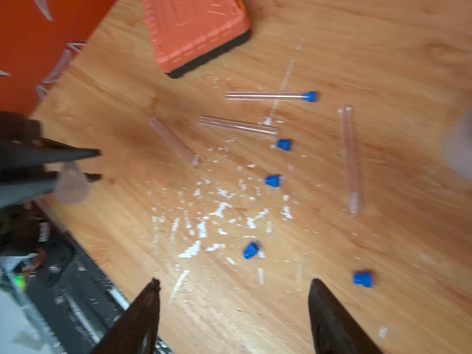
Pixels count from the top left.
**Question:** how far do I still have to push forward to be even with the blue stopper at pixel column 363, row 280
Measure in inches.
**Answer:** ~5.3 in

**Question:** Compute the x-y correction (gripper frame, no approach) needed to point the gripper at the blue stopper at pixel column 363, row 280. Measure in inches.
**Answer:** Right by 6.1 in / down by 6.4 in

